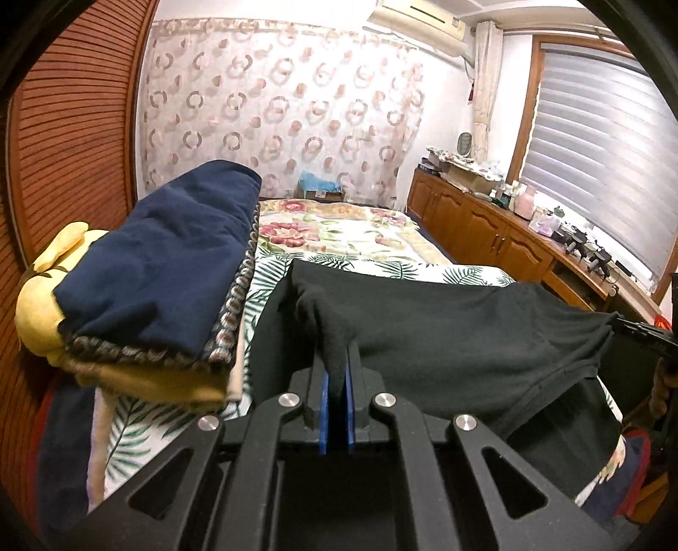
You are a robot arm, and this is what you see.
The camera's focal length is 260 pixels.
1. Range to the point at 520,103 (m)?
1.27m
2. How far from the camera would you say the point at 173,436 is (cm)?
15cm
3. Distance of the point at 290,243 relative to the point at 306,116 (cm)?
127cm
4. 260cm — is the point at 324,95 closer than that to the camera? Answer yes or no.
yes
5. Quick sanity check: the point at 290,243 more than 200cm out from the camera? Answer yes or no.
no
